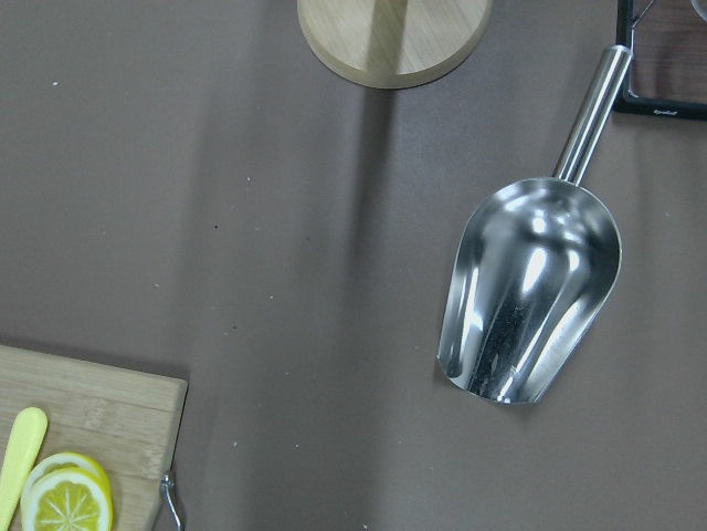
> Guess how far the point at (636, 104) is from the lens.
14.3 inches
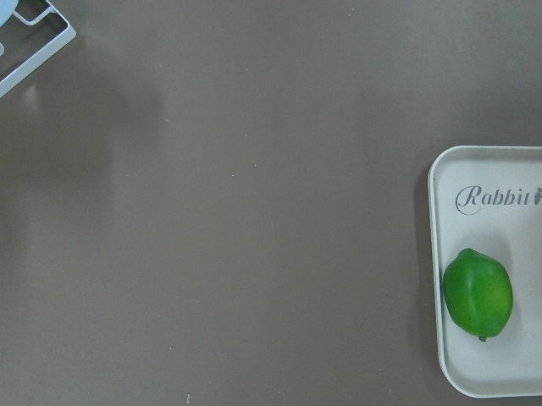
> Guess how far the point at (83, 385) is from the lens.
12.8 inches
